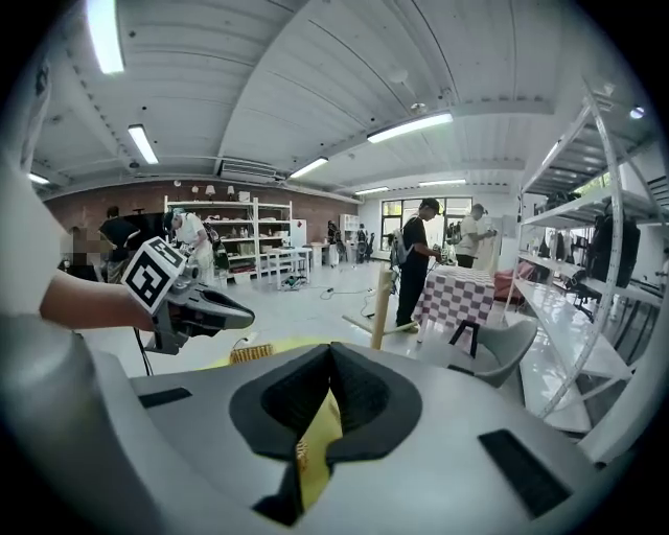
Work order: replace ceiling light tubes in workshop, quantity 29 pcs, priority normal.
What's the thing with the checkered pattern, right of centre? It's a checkered cloth draped over a table.
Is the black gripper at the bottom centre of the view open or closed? The jaws look partly open, with a gap between them and the tips close together.
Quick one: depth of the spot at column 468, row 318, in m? 1.11
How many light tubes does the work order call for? The work order calls for 29 pcs.
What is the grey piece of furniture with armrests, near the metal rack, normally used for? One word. Sitting
